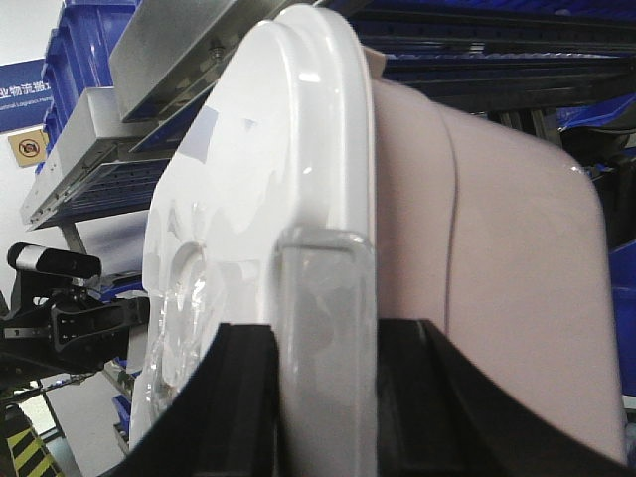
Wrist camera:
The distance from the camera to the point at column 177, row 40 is 410 millimeters.
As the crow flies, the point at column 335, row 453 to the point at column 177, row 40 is 390 millimeters.
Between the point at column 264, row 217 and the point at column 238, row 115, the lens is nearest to the point at column 264, row 217.
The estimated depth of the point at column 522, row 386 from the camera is 143 millimeters.
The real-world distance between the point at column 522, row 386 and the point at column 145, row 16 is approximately 452 millimeters.
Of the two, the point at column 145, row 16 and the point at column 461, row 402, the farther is the point at column 145, row 16.
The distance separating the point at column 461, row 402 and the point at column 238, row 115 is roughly 109 millimeters.
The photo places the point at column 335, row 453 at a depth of 92 millimeters.
